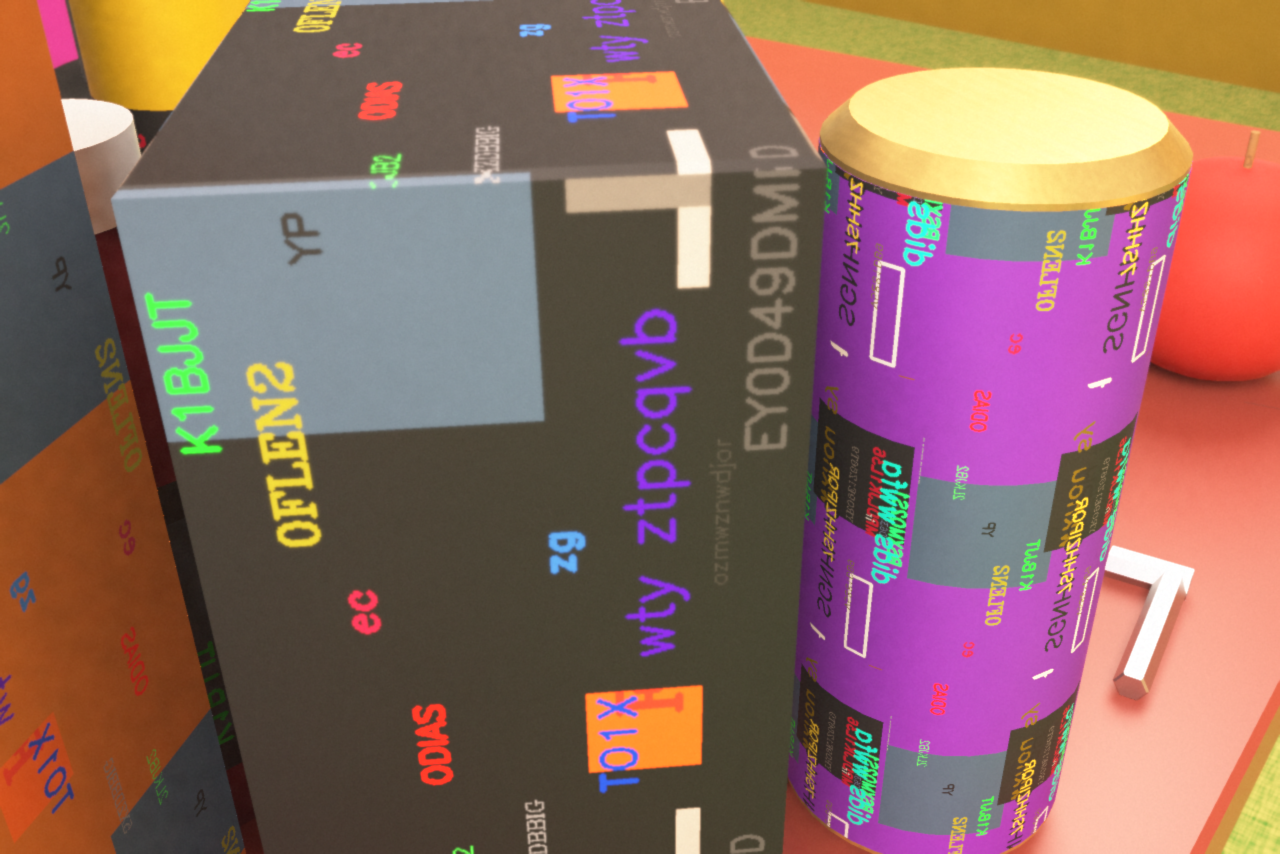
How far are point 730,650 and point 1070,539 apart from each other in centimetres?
8.7

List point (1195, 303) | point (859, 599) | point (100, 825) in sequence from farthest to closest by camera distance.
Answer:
point (1195, 303), point (859, 599), point (100, 825)

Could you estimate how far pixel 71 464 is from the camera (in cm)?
15.2

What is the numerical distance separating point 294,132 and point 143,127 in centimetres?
29.7

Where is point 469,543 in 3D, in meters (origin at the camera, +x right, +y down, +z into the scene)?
(-0.016, 0.011, 0.125)

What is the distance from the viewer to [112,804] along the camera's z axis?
0.169m

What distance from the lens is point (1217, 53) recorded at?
345.6 centimetres

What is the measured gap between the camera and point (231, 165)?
0.108m

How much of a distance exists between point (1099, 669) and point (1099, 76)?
11.786ft

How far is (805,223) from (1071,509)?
0.341ft

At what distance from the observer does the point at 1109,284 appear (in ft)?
0.580

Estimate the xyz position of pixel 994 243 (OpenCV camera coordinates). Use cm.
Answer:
(4.7, -2.4, 17.2)

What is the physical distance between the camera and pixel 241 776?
0.801 feet

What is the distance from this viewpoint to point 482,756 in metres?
0.139

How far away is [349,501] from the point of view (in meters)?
0.121

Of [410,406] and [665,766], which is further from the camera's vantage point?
[665,766]

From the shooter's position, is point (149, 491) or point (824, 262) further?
point (824, 262)
